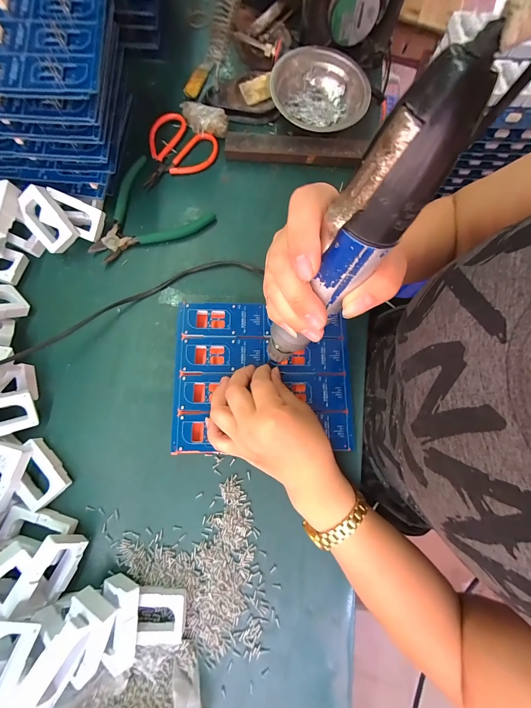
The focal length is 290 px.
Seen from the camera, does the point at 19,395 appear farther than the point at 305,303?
Yes

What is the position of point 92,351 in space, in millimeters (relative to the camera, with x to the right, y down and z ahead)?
(-198, -3, 326)

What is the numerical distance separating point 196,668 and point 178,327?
32.9 cm

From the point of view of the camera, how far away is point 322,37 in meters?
0.402

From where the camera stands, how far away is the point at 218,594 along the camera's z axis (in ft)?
0.916

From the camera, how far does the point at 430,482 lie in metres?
0.183

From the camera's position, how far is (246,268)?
35.5 centimetres

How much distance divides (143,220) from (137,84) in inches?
8.28

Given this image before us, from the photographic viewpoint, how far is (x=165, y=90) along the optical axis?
0.419 meters

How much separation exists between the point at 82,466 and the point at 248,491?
0.589ft

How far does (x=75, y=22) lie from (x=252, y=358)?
36.5 centimetres

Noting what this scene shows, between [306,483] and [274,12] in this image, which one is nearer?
[306,483]

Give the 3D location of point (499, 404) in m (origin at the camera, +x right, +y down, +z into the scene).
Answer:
(0.133, 0.029, 0.163)

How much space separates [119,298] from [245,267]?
0.153m

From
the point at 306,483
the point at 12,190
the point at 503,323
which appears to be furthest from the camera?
the point at 12,190

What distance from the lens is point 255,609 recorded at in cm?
28.3

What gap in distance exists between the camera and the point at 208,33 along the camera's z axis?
43.8 cm

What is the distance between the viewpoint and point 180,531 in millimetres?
292

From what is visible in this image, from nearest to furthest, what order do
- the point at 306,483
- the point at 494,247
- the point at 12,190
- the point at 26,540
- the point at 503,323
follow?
the point at 503,323 → the point at 494,247 → the point at 306,483 → the point at 26,540 → the point at 12,190

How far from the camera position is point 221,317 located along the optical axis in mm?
320

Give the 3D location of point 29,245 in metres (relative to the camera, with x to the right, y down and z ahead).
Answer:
(-0.275, -0.126, 0.332)

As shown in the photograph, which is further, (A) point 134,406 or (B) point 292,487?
(A) point 134,406

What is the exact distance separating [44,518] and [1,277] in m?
0.261
